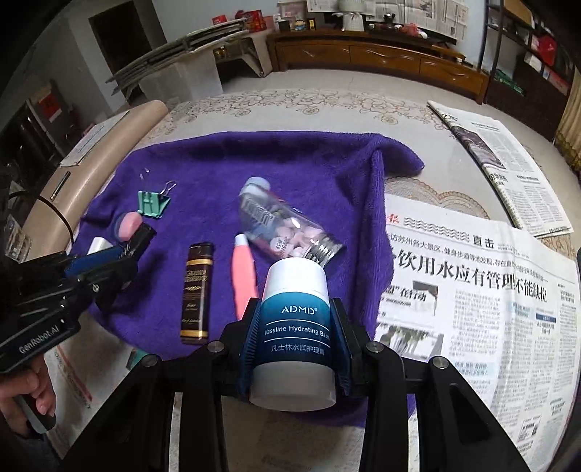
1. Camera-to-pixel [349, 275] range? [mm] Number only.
151
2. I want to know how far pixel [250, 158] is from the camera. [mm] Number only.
218
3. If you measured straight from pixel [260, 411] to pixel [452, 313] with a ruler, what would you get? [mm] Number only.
152
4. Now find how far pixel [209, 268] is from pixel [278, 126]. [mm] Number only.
210
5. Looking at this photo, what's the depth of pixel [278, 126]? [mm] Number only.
266
